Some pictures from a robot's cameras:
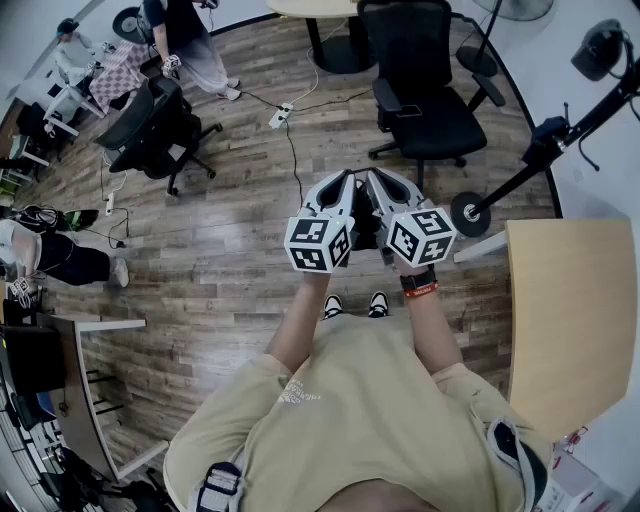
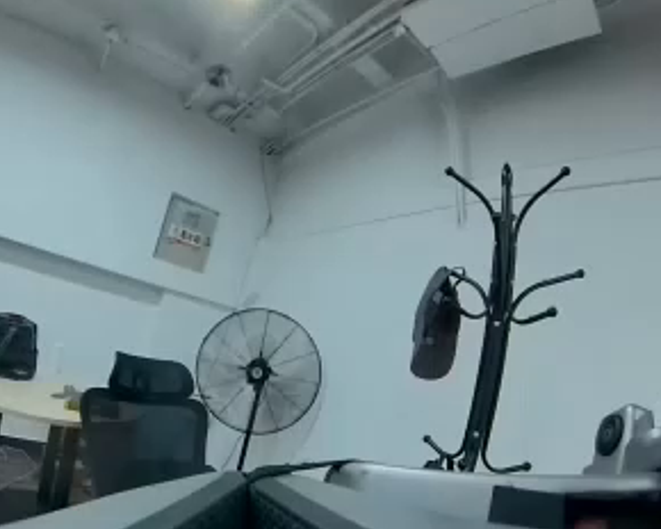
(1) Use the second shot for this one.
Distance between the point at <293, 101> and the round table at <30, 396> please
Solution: ~2.67m
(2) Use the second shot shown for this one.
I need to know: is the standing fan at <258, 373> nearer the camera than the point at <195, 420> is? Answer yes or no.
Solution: no
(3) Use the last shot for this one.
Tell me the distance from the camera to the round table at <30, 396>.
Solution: ~0.97m
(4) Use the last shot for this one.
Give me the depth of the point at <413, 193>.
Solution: ~2.21m
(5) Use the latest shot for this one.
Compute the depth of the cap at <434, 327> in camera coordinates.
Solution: ~0.97m
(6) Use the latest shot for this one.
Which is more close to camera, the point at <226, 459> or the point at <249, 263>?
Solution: the point at <226, 459>
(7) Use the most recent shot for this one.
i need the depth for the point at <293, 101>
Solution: ~2.70m
